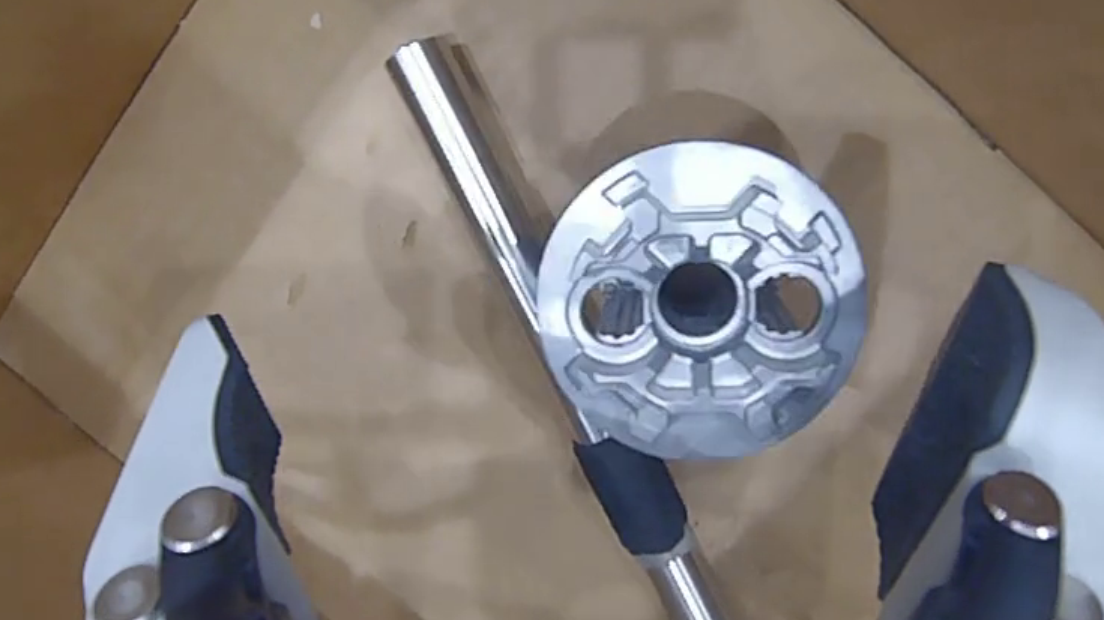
Query: Distance from camera: which is greater, the round silver metal disc or the shiny metal rod?
[1] the round silver metal disc
[2] the shiny metal rod
Result: 2
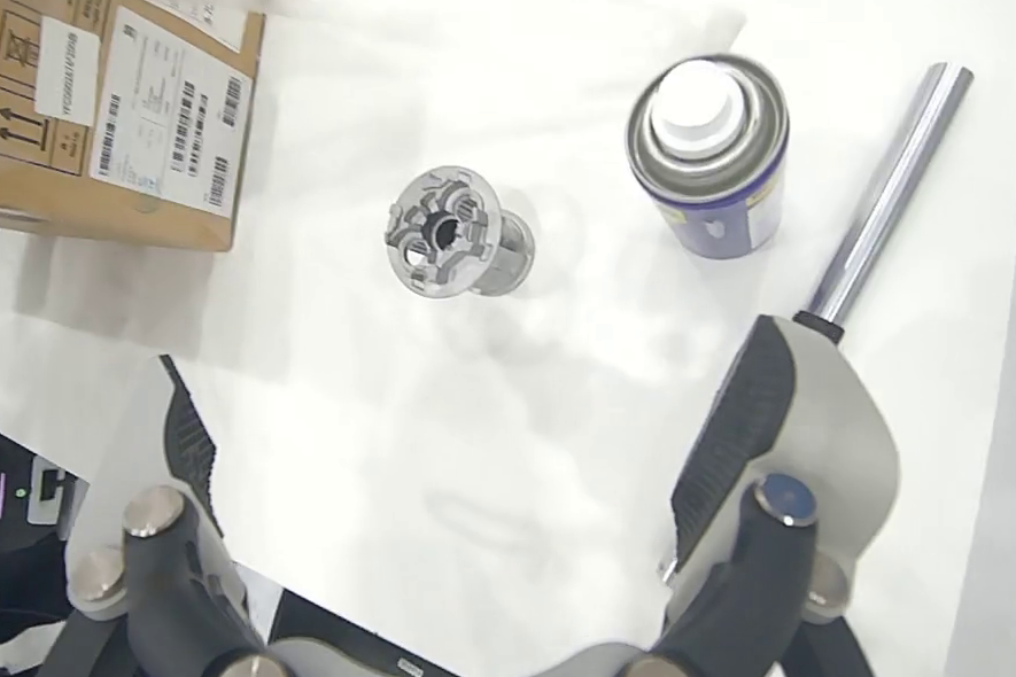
Query: Distance from camera: which is greater, the small hub or the spray can?
[1] the small hub
[2] the spray can
Result: 1
